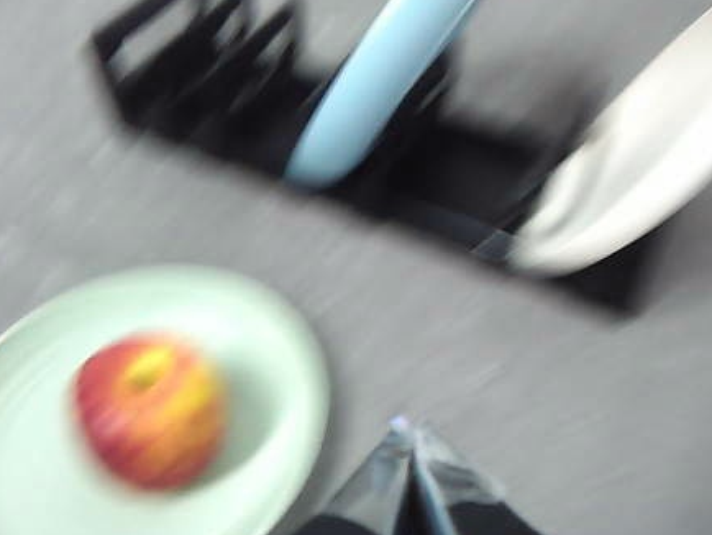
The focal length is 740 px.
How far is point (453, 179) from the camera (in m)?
0.518
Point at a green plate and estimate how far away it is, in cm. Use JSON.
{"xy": [15, 514], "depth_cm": 36.8}
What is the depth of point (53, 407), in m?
0.410
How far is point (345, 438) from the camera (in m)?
0.400
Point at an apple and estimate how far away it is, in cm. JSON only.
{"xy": [150, 394], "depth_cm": 34.0}
